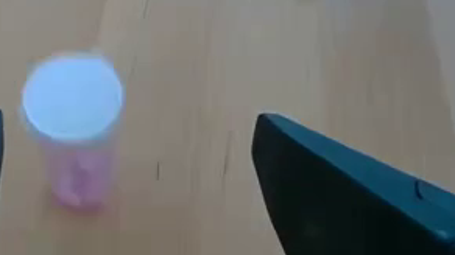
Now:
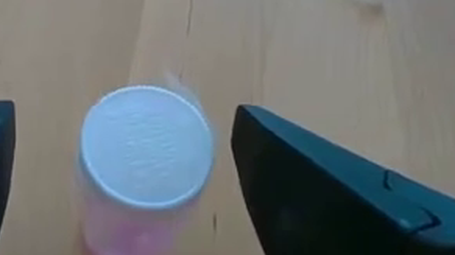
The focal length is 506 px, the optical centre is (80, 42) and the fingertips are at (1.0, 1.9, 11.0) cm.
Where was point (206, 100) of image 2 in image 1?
[155, 76]
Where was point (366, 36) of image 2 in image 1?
[303, 14]
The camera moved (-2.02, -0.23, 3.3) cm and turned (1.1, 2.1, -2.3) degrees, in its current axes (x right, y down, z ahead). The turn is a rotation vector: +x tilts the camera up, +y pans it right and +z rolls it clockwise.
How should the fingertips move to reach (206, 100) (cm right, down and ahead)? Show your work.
Same point in image 1: (155, 76)
Lens distortion: small
Corrected for the turn = (155, 76) rotated by (-1.1, -2.1, 2.3) degrees = (135, 88)
Parallax in x = 135 - 206 = -71 px
Pixels from centre = 135 - 80 = 55 px
Depth = (focal length * move right - pixels from centre * move ahead) / parallax = (506 * (-2.02) - 55 * 3.3) / (-71) = (-1022.12 - 181.5) / (-71) = -1203.62 / (-71) = 17.0 cm
Right of the camera = (x - centre x) * depth / focal length = (206 - 80) * 17.0 / 506 = 4.2 cm
Down from the camera = (y - centre y) * depth / focal length = (100 - 42) * 17.0 / 506 = 1.9 cm
From the fingertips = (right, down, depth) - fingertips = (4.2, 1.9, 17.0) - (1.0, 1.9, 11.0) = (3.2, 0.0, 6.0) cm
Between the fingers? no
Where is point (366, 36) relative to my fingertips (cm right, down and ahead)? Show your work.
Same point in image 1: (303, 14)
Lens distortion: small
Corrected for the turn = (303, 14) rotated by (-1.1, -2.1, 2.3) degrees = (282, 33)
Parallax in x = 282 - 366 = -84 px
Pixels from centre = 282 - 80 = 202 px
Depth = (focal length * move right - pixels from centre * move ahead) / parallax = (506 * (-2.02) - 202 * 3.3) / (-84) = (-1022.12 - 666.6) / (-84) = -1688.72 / (-84) = 20.1 cm
Right of the camera = (x - centre x) * depth / focal length = (366 - 80) * 20.1 / 506 = 11.4 cm
Down from the camera = (y - centre y) * depth / focal length = (36 - 42) * 20.1 / 506 = -0.2 cm
From the fingertips = (right, down, depth) - fingertips = (11.4, -0.2, 20.1) - (1.0, 1.9, 11.0) = (10.4, -2.1, 9.1) cm
Between the fingers? no
